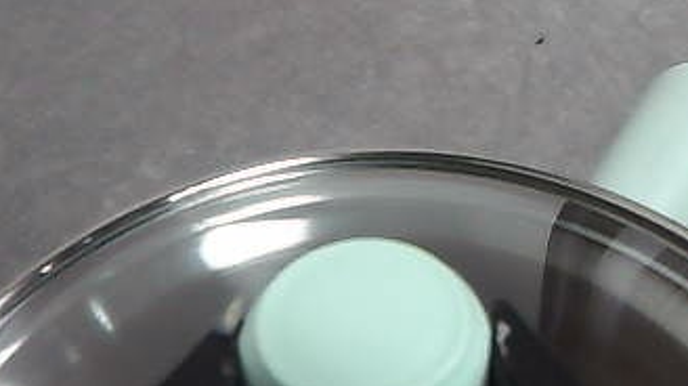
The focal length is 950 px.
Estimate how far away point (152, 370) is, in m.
0.18
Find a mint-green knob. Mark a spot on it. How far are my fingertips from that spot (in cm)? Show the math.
Where the fingertips would meet: pixel (373, 340), depth ~ 12.3 cm
Mint-green knob: pixel (366, 340), depth ~ 11.0 cm
Forward = object depth - fingertip depth = 11.0 - 12.3 = -1.3 cm
Right of the fingertips ~ -0.1 cm
Down from the fingertips ~ -0.3 cm
Total distance = sqrt(forward**2 + right**2 + down**2) = sqrt((-1.3)**2 + (-0.1)**2 + (-0.3)**2) = 1.3 cm
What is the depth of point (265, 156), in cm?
40.5
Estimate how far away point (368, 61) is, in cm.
45.0
